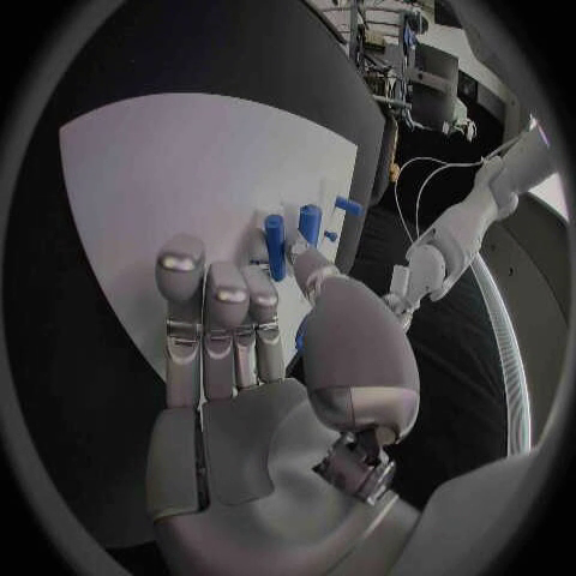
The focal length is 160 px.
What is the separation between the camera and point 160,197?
0.202 ft

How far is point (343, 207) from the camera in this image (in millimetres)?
228

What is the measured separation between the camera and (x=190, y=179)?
0.071m

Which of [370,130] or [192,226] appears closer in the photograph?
[192,226]

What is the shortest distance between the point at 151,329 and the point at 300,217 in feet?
0.451

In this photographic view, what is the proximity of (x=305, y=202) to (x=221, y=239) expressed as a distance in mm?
108

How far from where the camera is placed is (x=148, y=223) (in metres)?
0.061

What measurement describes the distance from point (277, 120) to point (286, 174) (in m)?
0.039

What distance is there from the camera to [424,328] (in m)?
0.952

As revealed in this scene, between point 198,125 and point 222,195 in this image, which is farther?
point 222,195

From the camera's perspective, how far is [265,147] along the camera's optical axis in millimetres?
103

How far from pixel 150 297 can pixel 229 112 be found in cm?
9.8

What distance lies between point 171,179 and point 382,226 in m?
2.304

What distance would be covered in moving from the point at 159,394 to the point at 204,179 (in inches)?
5.28

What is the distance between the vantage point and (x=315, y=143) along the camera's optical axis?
0.148 m

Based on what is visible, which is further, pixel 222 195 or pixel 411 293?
pixel 411 293

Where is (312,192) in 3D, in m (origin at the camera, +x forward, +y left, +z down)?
(0.179, -0.032, -0.089)

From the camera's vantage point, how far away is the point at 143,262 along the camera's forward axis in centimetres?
6.5

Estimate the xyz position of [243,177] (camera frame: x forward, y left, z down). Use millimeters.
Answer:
(99, 29, -60)

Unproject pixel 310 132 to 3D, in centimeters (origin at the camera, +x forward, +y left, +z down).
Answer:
(13.5, -2.5, -12.5)

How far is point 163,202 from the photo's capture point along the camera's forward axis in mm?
64

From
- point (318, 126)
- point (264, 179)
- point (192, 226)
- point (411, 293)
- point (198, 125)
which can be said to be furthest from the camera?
point (411, 293)

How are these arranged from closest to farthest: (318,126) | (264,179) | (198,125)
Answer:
(198,125) < (264,179) < (318,126)
